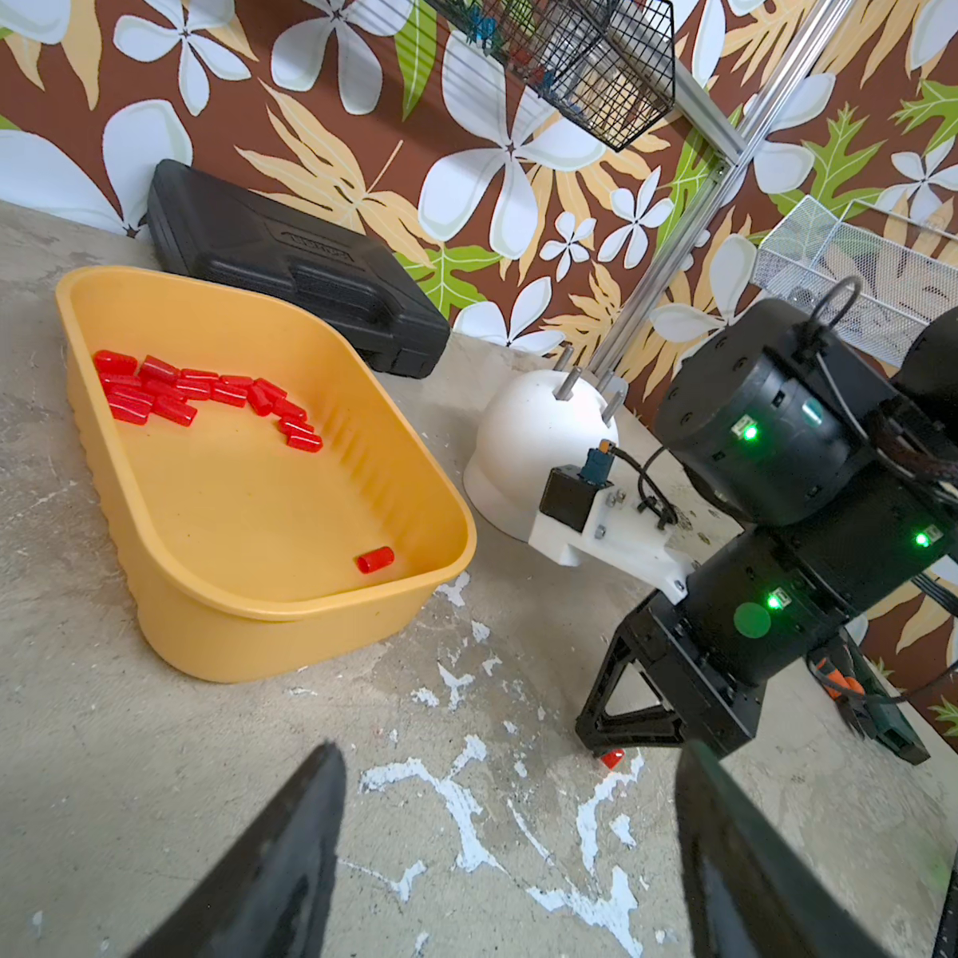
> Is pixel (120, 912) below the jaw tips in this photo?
yes
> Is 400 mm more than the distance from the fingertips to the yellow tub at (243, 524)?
yes
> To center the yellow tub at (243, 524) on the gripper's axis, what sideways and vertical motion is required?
left 153 mm / down 73 mm
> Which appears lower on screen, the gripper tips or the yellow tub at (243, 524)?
the gripper tips
